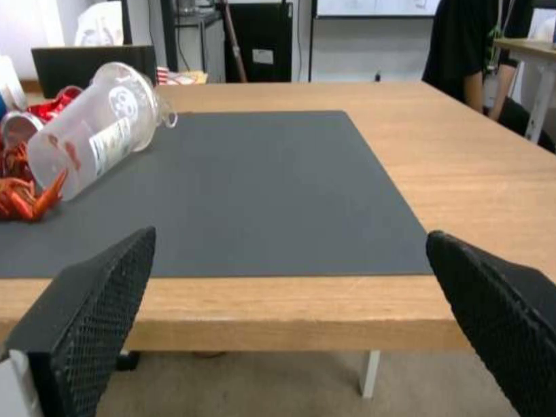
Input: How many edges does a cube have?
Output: A cube has twelve edges.
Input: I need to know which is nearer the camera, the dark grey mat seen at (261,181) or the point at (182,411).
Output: dark grey mat seen at (261,181)
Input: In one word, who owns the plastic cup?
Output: Unknown
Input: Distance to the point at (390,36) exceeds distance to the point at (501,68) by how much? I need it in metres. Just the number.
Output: 1.139
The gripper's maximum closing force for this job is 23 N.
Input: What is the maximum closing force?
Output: 23 N
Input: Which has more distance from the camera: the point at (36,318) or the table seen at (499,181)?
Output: table seen at (499,181)
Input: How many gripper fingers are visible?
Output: Two gripper fingers are visible.
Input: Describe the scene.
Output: A dark grey mat lies on a light wooden table, with a clear plastic cup on its side and some red crayfish-like items at the left. Two black textured gripper fingers frame the view. A person in dark clothing is partly visible in the background at the right.
